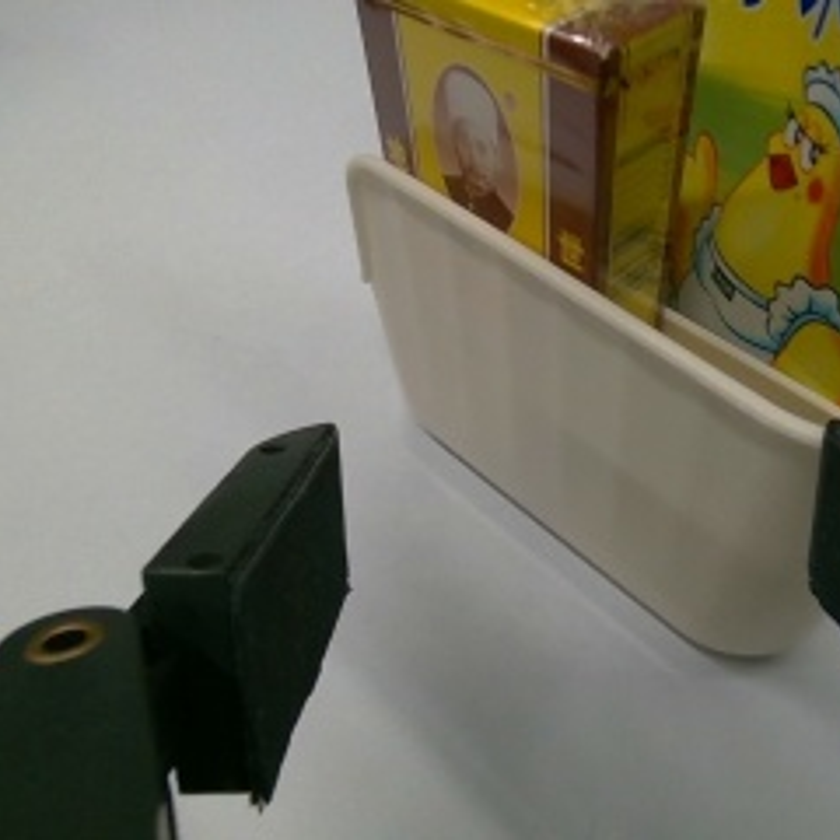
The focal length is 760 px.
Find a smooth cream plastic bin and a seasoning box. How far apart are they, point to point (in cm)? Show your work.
Smooth cream plastic bin: at (652, 449), depth ≈ 13.3 cm
Seasoning box: at (526, 89), depth ≈ 12.2 cm
Offset across the image ≈ 6.2 cm
Depth offset = 13.3 - 12.2 = 1.1 cm
Straight-line distance = √(offset across the image² + depth offset²) = √(6.2² + 1.1²) = 6.3 cm
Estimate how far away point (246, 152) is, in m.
0.327
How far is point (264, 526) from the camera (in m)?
0.073
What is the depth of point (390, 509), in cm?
20.6
